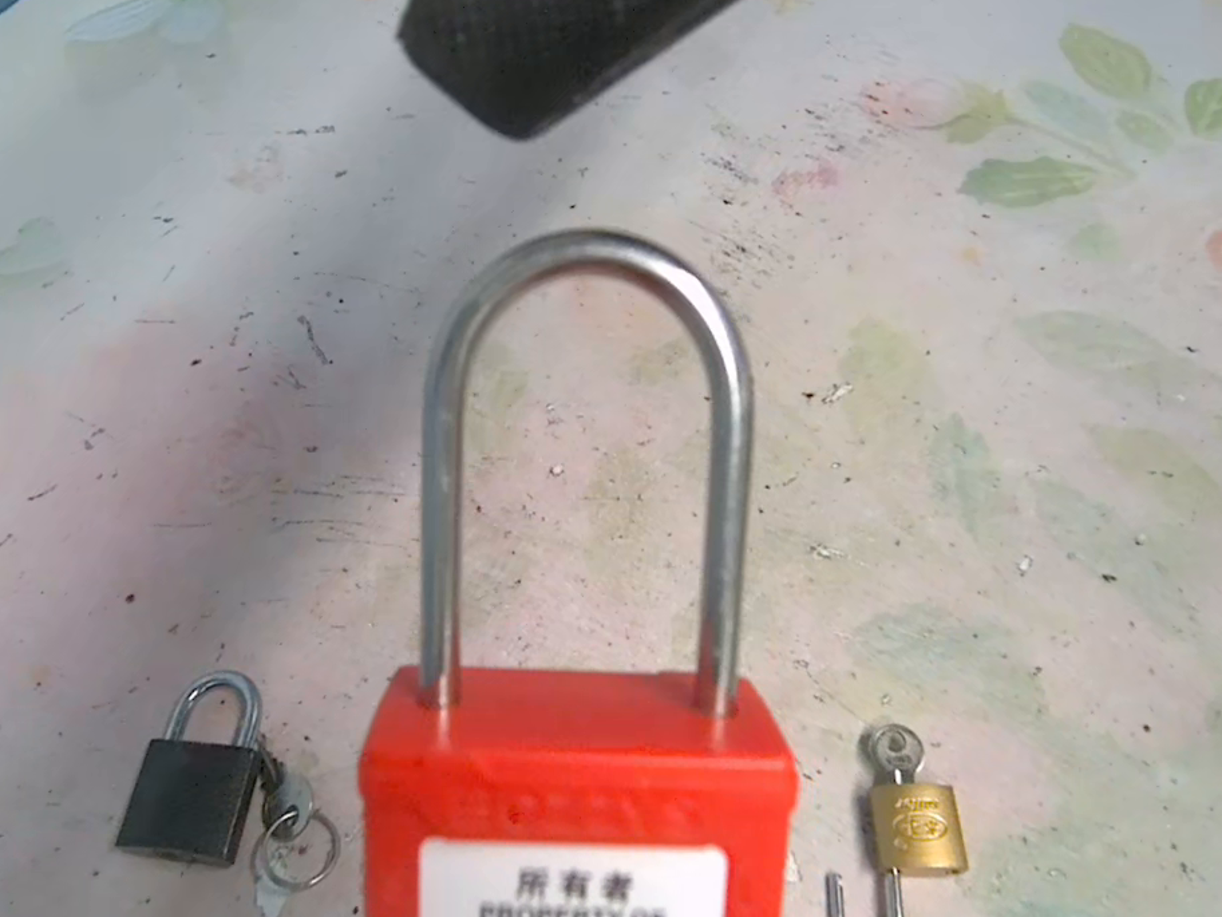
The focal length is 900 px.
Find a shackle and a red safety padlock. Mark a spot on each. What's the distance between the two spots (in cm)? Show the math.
Shackle: pixel (238, 683), depth ~ 26.9 cm
Red safety padlock: pixel (578, 805), depth ~ 7.8 cm
Difference in the image plane ~ 10.0 cm
Depth difference = 26.9 - 7.8 = 19.1 cm
Straight-line distance = sqrt(difference in the image plane**2 + depth difference**2) = sqrt(10.0**2 + 19.1**2) = 21.6 cm
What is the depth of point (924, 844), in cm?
22.5
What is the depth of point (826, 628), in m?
0.27
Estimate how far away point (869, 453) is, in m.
0.30
